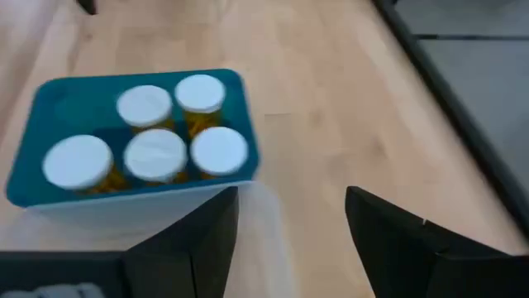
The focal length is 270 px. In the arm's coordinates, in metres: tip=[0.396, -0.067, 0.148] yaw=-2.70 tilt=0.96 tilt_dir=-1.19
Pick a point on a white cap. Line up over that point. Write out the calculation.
White cap: pixel (219, 145)
Where the gripper would land: (260, 269)
Offset right in the picture ≈ -0.042 m
Offset up in the picture ≈ 0.083 m
Picture right, in the arm's axes = (cos(yaw), sin(yaw)) = (cos(-2.70), sin(-2.70)) = (-0.904, -0.427)
Picture up, in the arm's axes = (-sin(yaw), cos(yaw)) = (0.427, -0.904)
Move = offset right · picture right + offset up · picture up = -0.042 · (-0.904, -0.427) + 0.083 · (0.427, -0.904) = (0.073, -0.057) m
New position = tip + move = (0.396, -0.067) + (0.073, -0.057) = (0.469, -0.124) m
Distance to move = √(0.073² + (-0.057)²) = 0.093 m
Lined up to begin with (within 0.02 m)? 0.093 ≥ 0.02, so no
